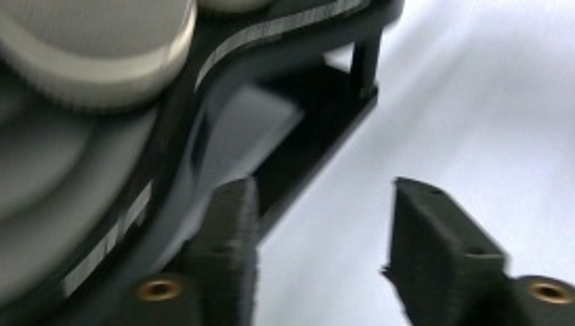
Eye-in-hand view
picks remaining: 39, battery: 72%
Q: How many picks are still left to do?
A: 39 picks
Q: how far away is the spot at x=372, y=133 from the camera in this shot
(in centimeters) Answer in a sentence.
A: Its depth is about 29.7cm.
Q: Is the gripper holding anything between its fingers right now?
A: No, there's nothing gripped between the fingers.
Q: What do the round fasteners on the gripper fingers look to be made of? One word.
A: Metal
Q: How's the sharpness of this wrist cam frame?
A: It's blurry, with visible streaking on the black rack-like object that looks like motion blur.
Q: What is the distance between the camera and the spot at x=101, y=5 in centimeters? Answer in a sentence.
A: The spot at x=101, y=5 sits about 13.1cm away.
